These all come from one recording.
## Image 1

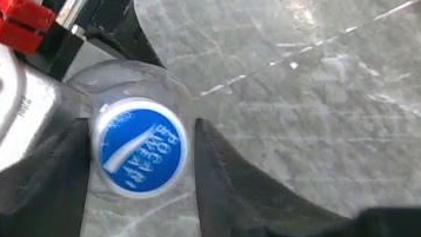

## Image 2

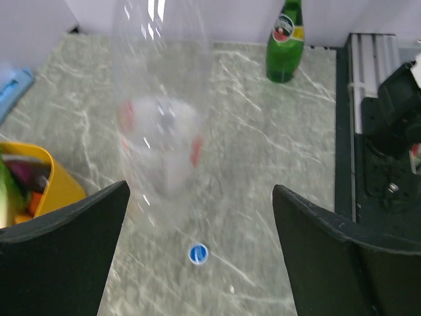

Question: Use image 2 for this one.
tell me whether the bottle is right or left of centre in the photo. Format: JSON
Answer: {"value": "right"}

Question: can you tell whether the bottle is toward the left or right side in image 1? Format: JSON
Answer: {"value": "left"}

